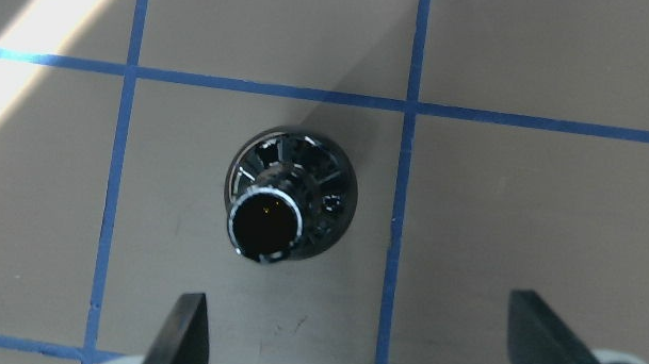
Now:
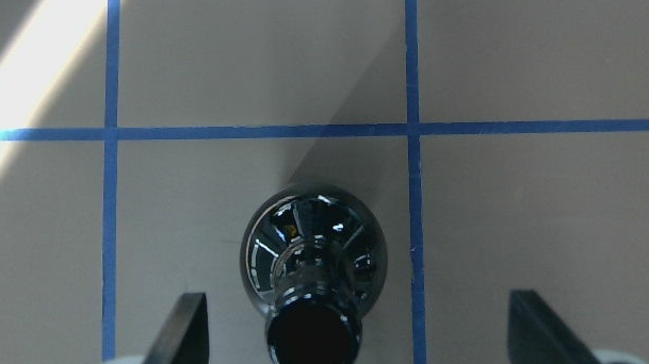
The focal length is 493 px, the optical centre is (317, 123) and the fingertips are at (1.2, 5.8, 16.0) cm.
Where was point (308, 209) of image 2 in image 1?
[292, 145]
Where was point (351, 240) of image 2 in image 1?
[326, 179]
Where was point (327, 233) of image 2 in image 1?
[306, 167]
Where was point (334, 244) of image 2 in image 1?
[309, 176]
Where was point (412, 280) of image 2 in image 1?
[389, 248]
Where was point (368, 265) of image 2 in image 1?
[336, 205]
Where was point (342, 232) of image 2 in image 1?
[320, 170]
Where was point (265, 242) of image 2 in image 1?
[248, 169]
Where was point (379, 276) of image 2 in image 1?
[346, 217]
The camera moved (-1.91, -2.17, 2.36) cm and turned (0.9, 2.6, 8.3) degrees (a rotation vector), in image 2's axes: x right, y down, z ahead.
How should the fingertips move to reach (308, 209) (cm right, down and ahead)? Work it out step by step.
Same point in image 1: (292, 145)
Lens distortion: small
With the camera's turn undone = (292, 145) rotated by (-0.9, -2.6, -8.3) degrees = (274, 158)
Parallax in y = 158 - 209 = -51 px
Pixels from centre = 158 - 123 = 35 px
Depth = (focal length · move down - pixels from centre · move ahead) / parallax = (493 · (-2.17) - 35 · 2.36) / (-51) = (-1069.81 - 82.6) / (-51) = -1152.41 / (-51) = 22.6 cm
Right of the camera = (x - centre x) · depth / focal length = (308 - 317) · 22.6 / 493 = -0.4 cm
Down from the camera = (y - centre y) · depth / focal length = (209 - 123) · 22.6 / 493 = 3.9 cm
From the fingertips = (right, down, depth) - fingertips = (-0.4, 3.9, 22.6) - (1.2, 5.8, 16.0) = (-1.6, -1.9, 6.6) cm
Between the fingers? no
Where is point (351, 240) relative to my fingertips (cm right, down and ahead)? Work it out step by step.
Same point in image 1: (326, 179)
Lens distortion: small
With the camera's turn undone = (326, 179) rotated by (-0.9, -2.6, -8.3) degrees = (312, 187)
Parallax in y = 187 - 240 = -53 px
Pixels from centre = 187 - 123 = 64 px
Depth = (focal length · move down - pixels from centre · move ahead) / parallax = (493 · (-2.17) - 64 · 2.36) / (-53) = (-1069.81 - 151.04) / (-53) = -1220.85 / (-53) = 23.0 cm
Right of the camera = (x - centre x) · depth / focal length = (351 - 317) · 23.0 / 493 = 1.6 cm
Down from the camera = (y - centre y) · depth / focal length = (240 - 123) · 23.0 / 493 = 5.5 cm
From the fingertips = (right, down, depth) - fingertips = (1.6, 5.5, 23.0) - (1.2, 5.8, 16.0) = (0.4, -0.3, 7.0) cm
Between the fingers? no
